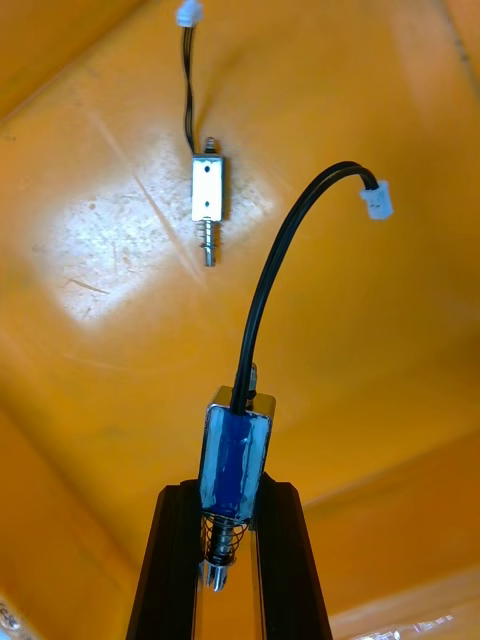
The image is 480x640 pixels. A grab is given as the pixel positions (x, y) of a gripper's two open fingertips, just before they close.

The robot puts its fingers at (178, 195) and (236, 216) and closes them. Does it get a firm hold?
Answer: Yes

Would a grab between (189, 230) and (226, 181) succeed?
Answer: No

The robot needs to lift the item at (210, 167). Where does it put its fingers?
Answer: [[173, 211], [247, 213]]

